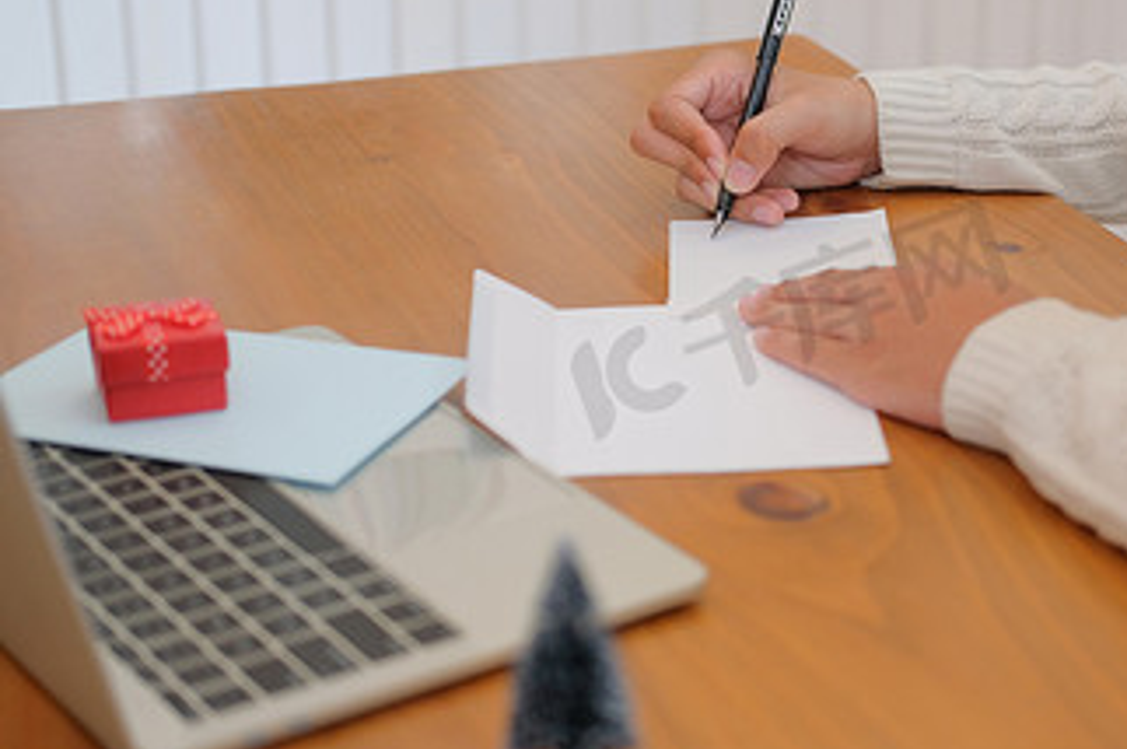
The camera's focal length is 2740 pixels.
A gripper closing on the small gift box needs an opening of about 0.057 m.
From one end to the other, the red ribbon bow is roughly 0.053 m.
The actual distance between the laptop keyboard @ (218, 582) and the small gift box @ (159, 358) is close to 0.152 m.
